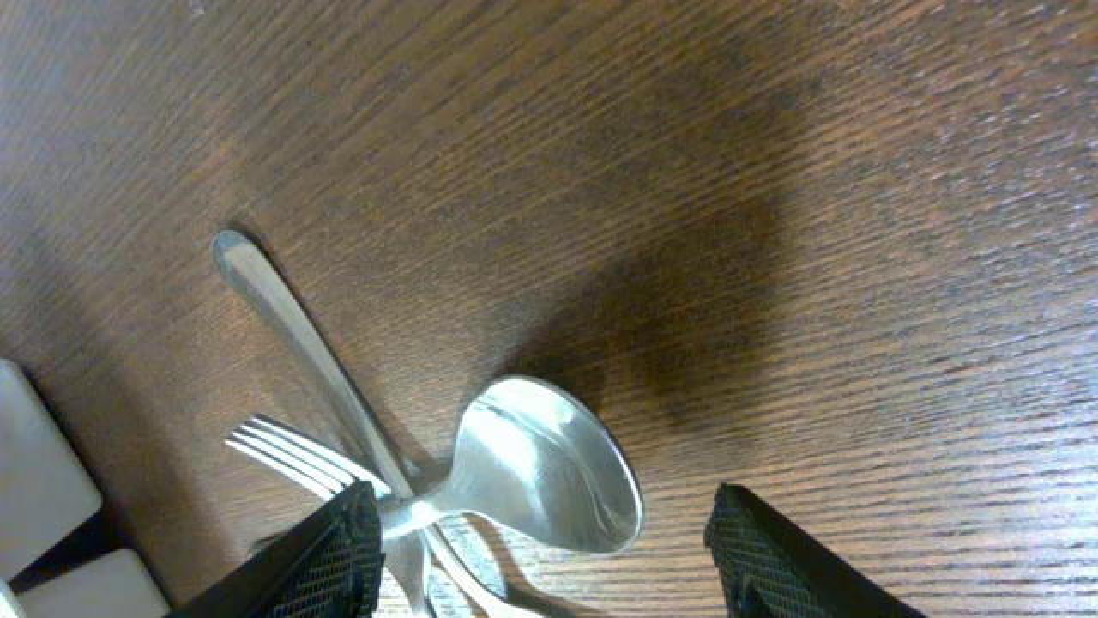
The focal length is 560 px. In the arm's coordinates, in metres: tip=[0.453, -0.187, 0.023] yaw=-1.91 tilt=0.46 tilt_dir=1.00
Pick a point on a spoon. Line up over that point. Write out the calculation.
Spoon: at (542, 478)
Spot straight below the gripper: (597, 437)
Offset right in the picture ≈ -0.012 m
Offset up in the picture ≈ -0.014 m
Picture right, in the arm's axes = (cos(yaw), sin(yaw)) = (cos(-1.91), sin(-1.91)) = (-0.333, -0.943)
Picture up, in the arm's axes = (-sin(yaw), cos(yaw)) = (0.943, -0.333)
Move = offset right × picture right + offset up × picture up = -0.012 × (-0.333, -0.943) + (-0.014) × (0.943, -0.333) = (-0.009, 0.016) m
Goal = tip + move = (0.453, -0.187) + (-0.009, 0.016) = (0.444, -0.171) m
Length of the move = √((-0.009)² + 0.016²) = 0.018 m
Lined up already (within 0.02 m)? 0.018 < 0.02, so yes
